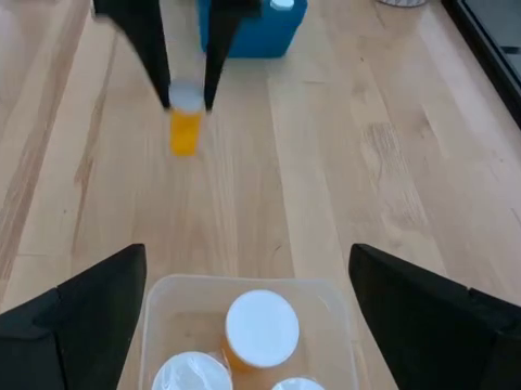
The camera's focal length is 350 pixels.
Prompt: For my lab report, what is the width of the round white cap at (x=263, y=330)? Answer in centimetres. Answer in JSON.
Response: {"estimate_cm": 4}

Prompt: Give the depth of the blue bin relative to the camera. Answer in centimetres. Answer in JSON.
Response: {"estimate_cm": 41}

